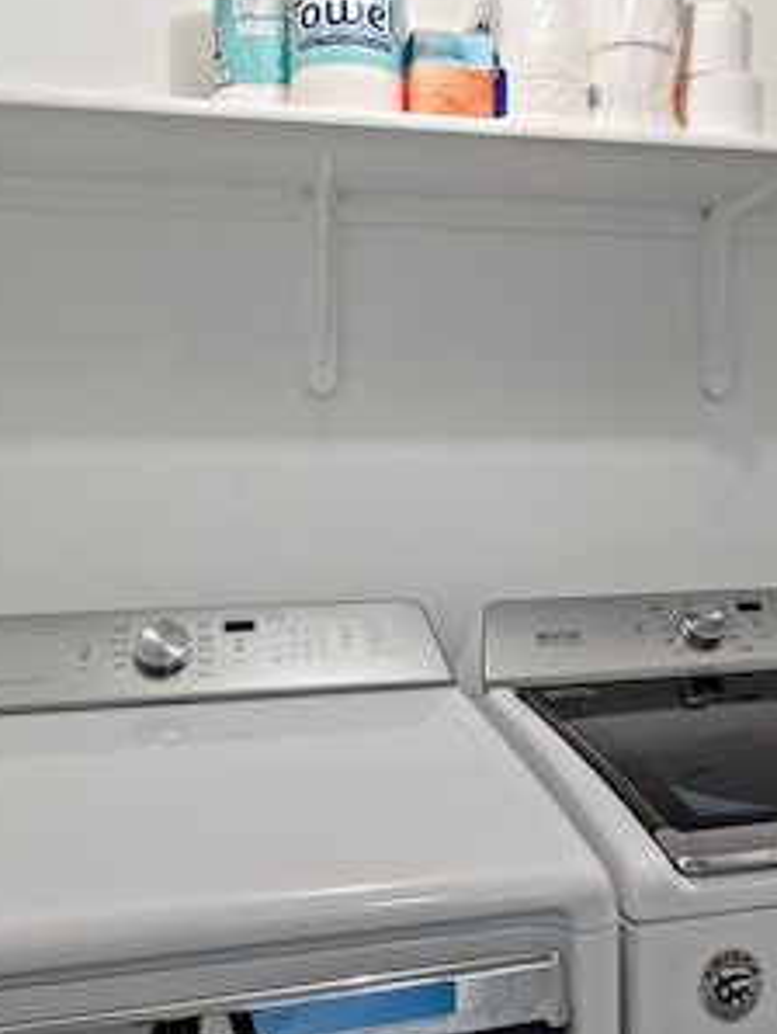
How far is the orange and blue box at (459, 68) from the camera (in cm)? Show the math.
Opposite edges: (405, 74), (501, 74)
Physical size ≈ 12.4 cm
Size in pixels = 501 - 405 = 96 px
Focal length ≈ 1120 px
Depth = focal length * physical size / size in pixels = 1120 * 12.4 / 96 = 144.7 cm
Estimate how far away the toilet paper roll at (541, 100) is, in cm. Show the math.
Opposite edges: (504, 95), (590, 100)
Physical size ≈ 11.4 cm
Size in pixels = sqrt((590 - 504)^2 + (100 - 95)^2) = 86 px
Depth = focal length * physical size / size in pixels = 1120 * 11.4 / 86 = 148.5 cm
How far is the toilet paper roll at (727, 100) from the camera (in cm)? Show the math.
Opposite edges: (682, 104), (763, 104)
Physical size ≈ 11.2 cm
Size in pixels = 763 - 682 = 81 px
Depth = focal length * physical size / size in pixels = 1120 * 11.2 / 81 = 154.9 cm
